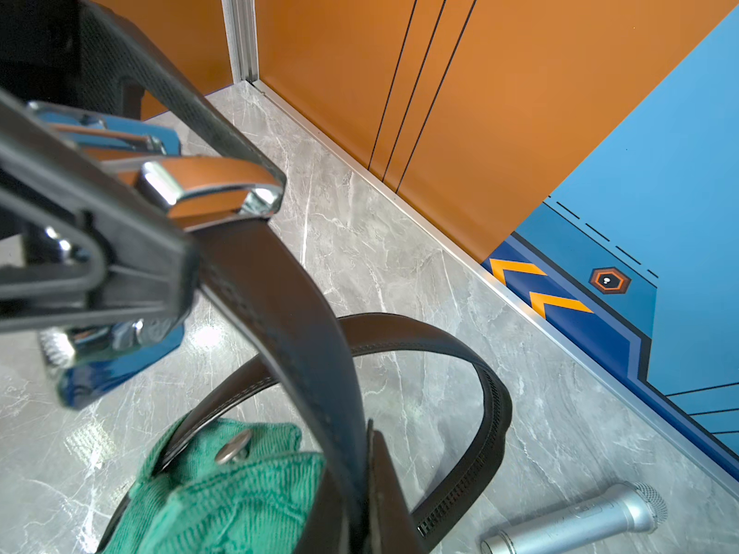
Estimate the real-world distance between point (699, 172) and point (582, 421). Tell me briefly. approx 32.3 centimetres
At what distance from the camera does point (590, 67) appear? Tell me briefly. Somewhere near 32.3 centimetres.
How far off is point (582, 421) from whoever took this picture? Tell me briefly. It's 46.1 centimetres away.
